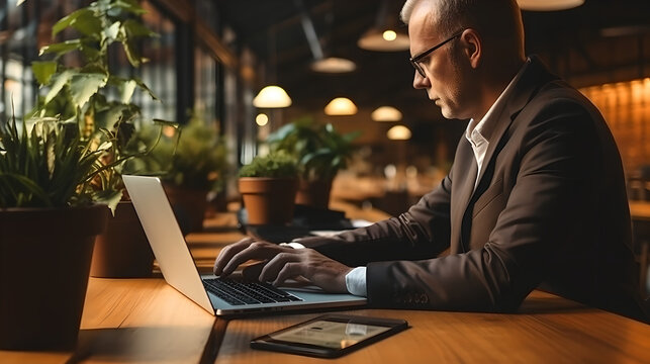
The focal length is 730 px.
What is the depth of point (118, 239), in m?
1.790
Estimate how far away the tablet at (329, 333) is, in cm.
113.0
